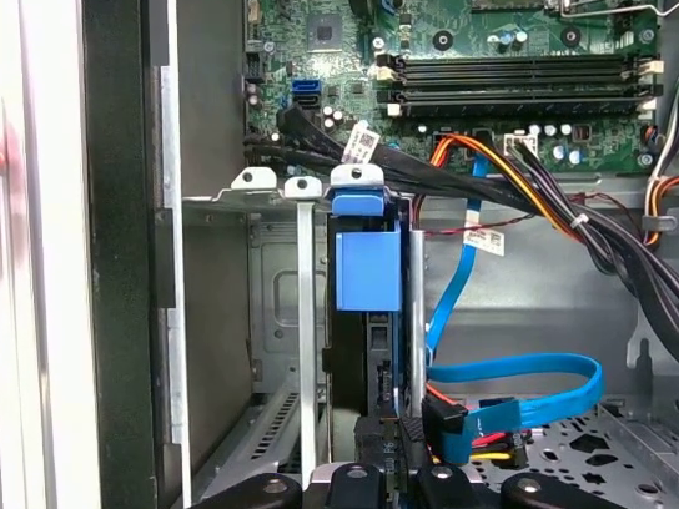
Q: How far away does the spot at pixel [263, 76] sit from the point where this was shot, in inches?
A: Close to 12 in.
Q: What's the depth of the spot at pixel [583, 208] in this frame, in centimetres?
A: About 24 cm.
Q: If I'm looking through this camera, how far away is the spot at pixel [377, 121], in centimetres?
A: 30 cm from the camera.
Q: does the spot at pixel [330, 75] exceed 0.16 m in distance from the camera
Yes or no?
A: Yes.
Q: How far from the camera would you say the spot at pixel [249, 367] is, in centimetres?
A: Looks like 31 cm.
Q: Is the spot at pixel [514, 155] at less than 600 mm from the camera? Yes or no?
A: Yes.
